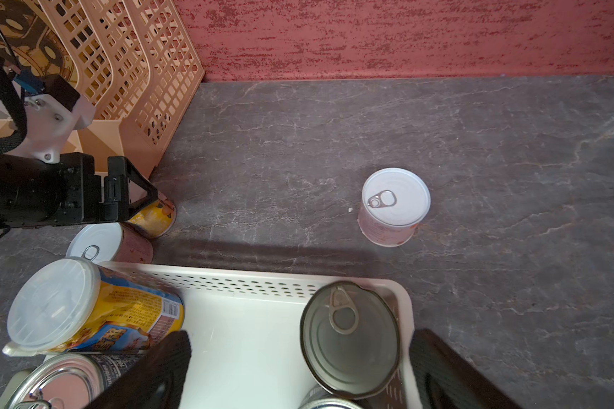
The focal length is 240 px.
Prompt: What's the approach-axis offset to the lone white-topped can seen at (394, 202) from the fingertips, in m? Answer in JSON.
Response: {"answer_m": 0.19}

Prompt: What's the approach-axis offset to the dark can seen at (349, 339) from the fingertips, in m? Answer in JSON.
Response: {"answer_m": 0.06}

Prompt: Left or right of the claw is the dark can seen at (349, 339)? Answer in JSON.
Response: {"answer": "right"}

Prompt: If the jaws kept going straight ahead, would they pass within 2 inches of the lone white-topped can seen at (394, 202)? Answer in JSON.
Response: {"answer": false}

